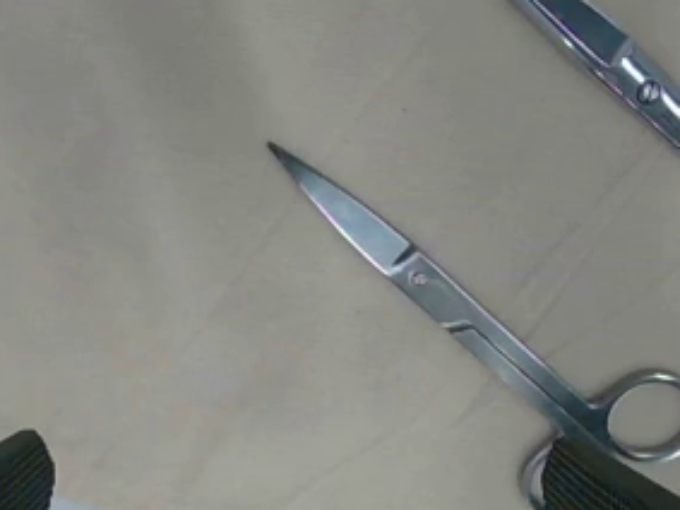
Measured from the camera, the spot at (356, 340) is 233 mm away.
Seen from the camera, the spot at (342, 412) lies at a depth of 241 mm.
The spot at (549, 172) and the spot at (325, 472) are 97 mm apart.
